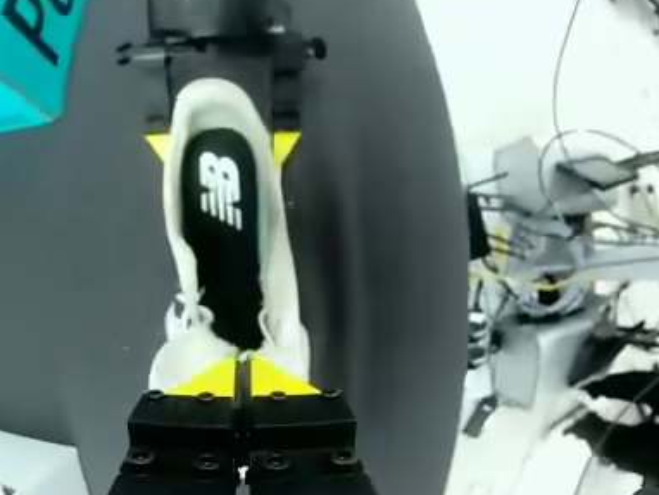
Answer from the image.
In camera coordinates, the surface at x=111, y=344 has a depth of 274 mm.
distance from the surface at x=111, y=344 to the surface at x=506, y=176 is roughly 1055 mm
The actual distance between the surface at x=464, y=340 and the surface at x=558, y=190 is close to 783 mm.
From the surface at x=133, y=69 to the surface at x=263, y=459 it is 355 mm.
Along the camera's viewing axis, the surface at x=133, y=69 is 287 mm out.
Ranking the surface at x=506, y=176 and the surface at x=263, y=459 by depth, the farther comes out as the surface at x=506, y=176.
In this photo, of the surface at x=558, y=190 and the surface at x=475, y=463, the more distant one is the surface at x=475, y=463.
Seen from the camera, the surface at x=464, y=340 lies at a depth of 342 mm.
